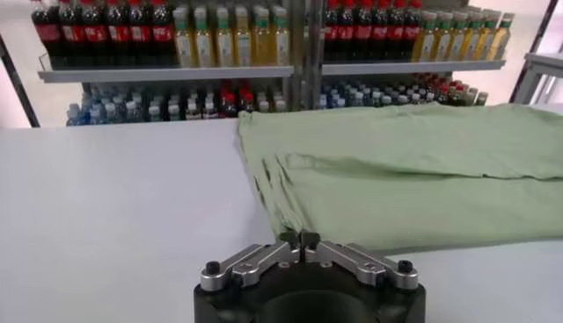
Question: In the actual world, the spot at pixel (373, 40) is how far from the spot at pixel (270, 131) in cm? Roughly is fine. Don't use digits.
Answer: Ninety-five centimetres.

Question: Give me the range from the camera to the spot at pixel (195, 111). [cm] Roughly is fine. Don't use digits.
Answer: One hundred fifteen centimetres.

Question: What depth would a depth sensor at the camera report for the spot at pixel (466, 258) in cm? Roughly is fine. Don't use digits.
Answer: Twenty-three centimetres.

Question: Okay, the spot at pixel (373, 40) versus the spot at pixel (142, 290): which one's closer to the camera?
Answer: The spot at pixel (142, 290).

